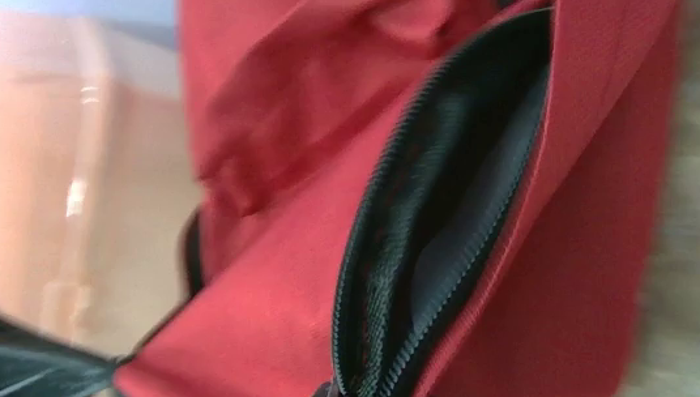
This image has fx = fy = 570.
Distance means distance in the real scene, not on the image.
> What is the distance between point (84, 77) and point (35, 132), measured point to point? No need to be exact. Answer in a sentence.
The segment joining point (84, 77) and point (35, 132) has a length of 6 cm.
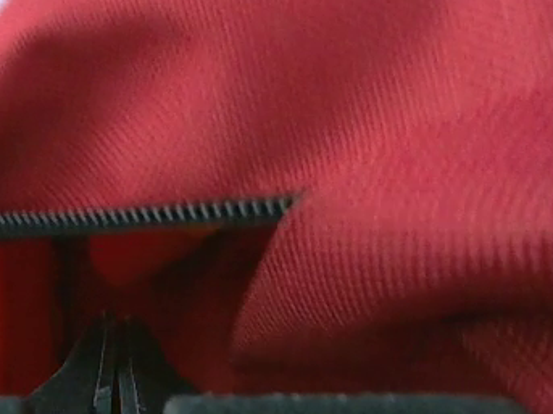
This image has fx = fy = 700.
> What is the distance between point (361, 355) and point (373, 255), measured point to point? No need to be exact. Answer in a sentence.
The segment joining point (361, 355) and point (373, 255) has a length of 2 cm.
